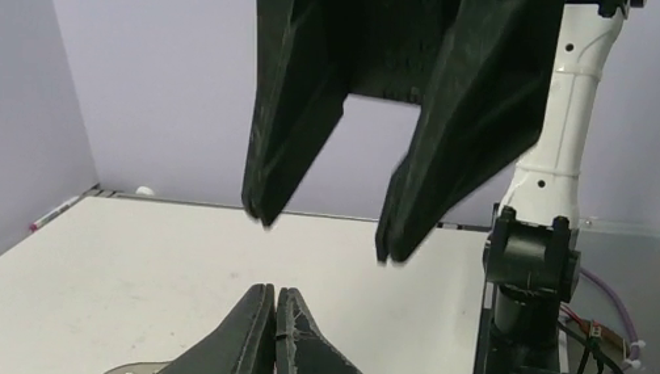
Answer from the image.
Please report the distance between the lens and the surface at (130, 42). Round it. 95 cm
Tell me how far into the scene the surface at (284, 360) sits, measured from the camera. Round it. 9 cm
Estimate the distance from the camera to the surface at (193, 116). Round it. 97 cm
How much distance separates the camera from the surface at (82, 40)? Round it. 98 cm
How far away does the surface at (24, 25) sit from the point where this was shot? Round it. 90 cm
is the surface at (46, 146) closer than 60 cm to the camera
Return a boolean. false
